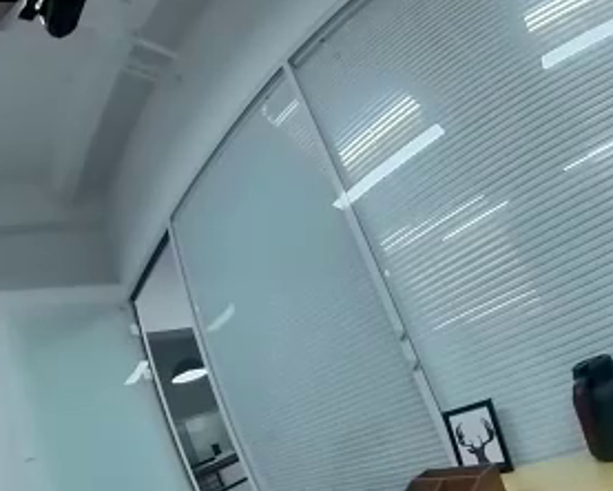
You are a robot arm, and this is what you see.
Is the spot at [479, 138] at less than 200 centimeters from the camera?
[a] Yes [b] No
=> [a] Yes
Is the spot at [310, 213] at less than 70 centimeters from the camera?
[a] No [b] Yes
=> [a] No
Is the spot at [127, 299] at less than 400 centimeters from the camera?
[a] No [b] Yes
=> [b] Yes
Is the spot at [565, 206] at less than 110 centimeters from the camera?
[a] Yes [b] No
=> [a] Yes
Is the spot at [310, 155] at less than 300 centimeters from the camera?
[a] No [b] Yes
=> [b] Yes
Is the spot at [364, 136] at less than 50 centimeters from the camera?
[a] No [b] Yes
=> [a] No
